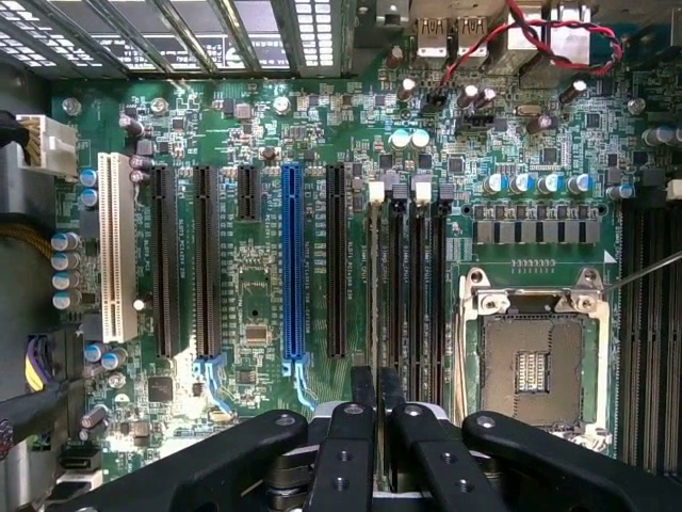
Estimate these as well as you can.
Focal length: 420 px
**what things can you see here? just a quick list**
motherboard, expansion slots, memory slots, cpu socket, capacitors, red and black wires, gripper

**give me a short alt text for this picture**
robot gripper over a green circuit board

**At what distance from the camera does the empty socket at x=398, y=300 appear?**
19.9 cm

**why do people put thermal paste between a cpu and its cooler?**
It fills tiny air gaps so heat moves from the cpu to the cooler more easily.

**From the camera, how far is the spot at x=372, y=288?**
19.8 cm

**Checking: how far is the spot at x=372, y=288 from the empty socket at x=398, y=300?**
1.3 cm

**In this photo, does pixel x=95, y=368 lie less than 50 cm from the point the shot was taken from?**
yep

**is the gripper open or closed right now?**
The gripper's fingers are nearly closed, with just a narrow gap between them.

